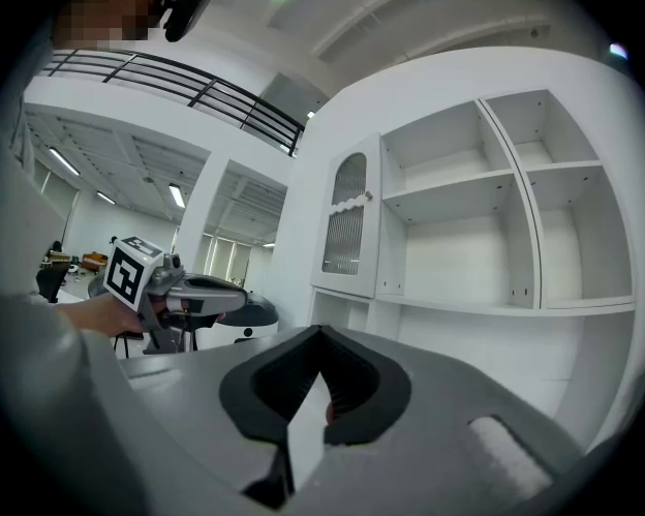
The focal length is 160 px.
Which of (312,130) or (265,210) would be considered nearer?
(312,130)

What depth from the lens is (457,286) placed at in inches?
17.30

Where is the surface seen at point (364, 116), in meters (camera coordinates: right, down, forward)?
(0.337, -1.122, 0.953)

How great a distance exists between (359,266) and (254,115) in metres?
2.510

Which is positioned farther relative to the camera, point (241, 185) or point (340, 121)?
point (241, 185)

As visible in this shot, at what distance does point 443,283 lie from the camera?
1.566ft

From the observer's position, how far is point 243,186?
1911 mm

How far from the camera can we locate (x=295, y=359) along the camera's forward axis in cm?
7.4

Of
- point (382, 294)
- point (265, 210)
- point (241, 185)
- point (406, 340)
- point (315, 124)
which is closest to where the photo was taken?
point (382, 294)

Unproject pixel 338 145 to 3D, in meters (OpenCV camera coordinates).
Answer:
(0.137, -0.948, 1.135)

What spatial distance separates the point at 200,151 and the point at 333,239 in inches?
68.29

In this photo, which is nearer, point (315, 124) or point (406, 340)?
point (406, 340)

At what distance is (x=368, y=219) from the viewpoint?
480 millimetres

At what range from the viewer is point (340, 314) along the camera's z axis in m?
0.725

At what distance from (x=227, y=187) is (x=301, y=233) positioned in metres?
1.663

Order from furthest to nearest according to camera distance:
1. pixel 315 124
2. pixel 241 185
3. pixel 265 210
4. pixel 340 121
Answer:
pixel 265 210 → pixel 241 185 → pixel 315 124 → pixel 340 121

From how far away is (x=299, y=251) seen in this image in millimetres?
1231

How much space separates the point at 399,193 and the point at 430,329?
1.599 ft

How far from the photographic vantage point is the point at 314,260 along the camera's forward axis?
2.147 ft

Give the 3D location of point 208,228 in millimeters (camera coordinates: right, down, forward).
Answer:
(-3220, -821, 3780)

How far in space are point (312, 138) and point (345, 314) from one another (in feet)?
6.326

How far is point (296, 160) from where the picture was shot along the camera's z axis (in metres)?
1.784

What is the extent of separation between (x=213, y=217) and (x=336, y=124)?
3.339 metres
